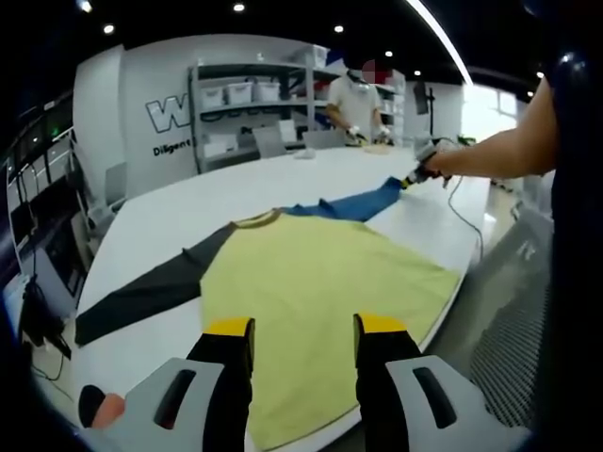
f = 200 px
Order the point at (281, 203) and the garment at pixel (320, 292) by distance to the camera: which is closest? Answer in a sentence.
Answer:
In the comparison between the point at (281, 203) and the garment at pixel (320, 292), the closer to the camera is the garment at pixel (320, 292).
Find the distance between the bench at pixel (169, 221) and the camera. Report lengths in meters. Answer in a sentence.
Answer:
The camera is separated from the bench at pixel (169, 221) by 0.498 meters.
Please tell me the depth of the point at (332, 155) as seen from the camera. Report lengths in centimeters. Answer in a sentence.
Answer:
The depth of the point at (332, 155) is 121.2 centimeters.
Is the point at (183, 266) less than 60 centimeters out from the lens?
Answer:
yes
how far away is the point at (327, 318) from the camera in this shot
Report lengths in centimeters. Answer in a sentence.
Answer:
The point at (327, 318) appears at a camera distance of 23.3 centimeters.
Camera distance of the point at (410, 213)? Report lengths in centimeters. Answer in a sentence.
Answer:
Measured from the camera, the point at (410, 213) is 48.1 centimeters away.
